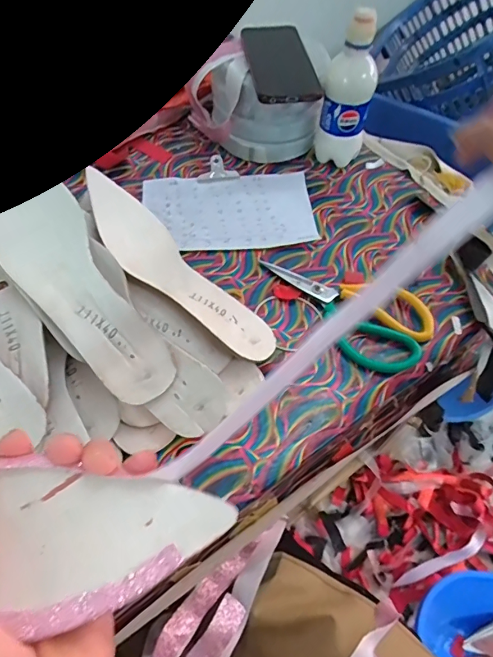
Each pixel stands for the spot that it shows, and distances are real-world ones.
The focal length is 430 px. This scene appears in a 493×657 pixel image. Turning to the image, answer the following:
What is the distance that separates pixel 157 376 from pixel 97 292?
3.39 inches

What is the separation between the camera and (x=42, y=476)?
0.21 m

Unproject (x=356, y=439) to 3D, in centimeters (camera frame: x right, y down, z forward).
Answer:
(11.5, 11.6, 45.3)

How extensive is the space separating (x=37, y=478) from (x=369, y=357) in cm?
30.8

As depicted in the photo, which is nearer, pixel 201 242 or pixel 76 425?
pixel 76 425

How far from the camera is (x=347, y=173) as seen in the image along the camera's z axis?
591 mm

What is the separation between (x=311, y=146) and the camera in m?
0.60

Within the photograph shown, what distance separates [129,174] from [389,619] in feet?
1.89

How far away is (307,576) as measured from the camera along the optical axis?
42.7 cm

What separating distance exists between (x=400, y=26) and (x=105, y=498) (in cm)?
140.8

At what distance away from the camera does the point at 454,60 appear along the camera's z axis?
76.3cm

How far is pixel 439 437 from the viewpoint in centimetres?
108.3

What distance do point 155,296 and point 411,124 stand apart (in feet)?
2.57

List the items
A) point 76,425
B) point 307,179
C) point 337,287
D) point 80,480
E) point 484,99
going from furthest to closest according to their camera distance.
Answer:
point 484,99 > point 307,179 > point 337,287 > point 76,425 > point 80,480

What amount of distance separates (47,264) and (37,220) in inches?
1.53

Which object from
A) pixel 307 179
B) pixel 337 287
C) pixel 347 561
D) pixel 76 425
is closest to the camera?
pixel 76 425

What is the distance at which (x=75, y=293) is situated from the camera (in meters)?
0.36

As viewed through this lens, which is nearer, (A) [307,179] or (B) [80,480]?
(B) [80,480]

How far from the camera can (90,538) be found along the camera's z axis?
7.85 inches

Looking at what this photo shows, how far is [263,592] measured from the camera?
1.362ft

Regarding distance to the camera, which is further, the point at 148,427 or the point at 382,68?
the point at 382,68

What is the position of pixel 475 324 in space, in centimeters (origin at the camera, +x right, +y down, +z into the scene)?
(23.8, -0.4, 45.1)

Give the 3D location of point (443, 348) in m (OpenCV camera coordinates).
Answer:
(0.202, 0.020, 0.445)
